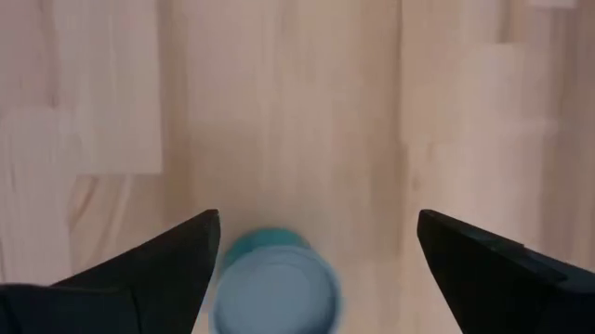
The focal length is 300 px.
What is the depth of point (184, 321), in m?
0.08
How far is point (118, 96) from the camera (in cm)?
15.0
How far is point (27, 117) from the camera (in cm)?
14.3
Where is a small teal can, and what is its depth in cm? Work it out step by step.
Location: (277, 297)
Edge pixels: (219, 281), (337, 281)
Size in the image = 337 - 219 = 118 px
True size ≈ 5.6 cm
Depth = focal length × true size / size in the image = 300 × 5.6 / 118 = 14.2 cm
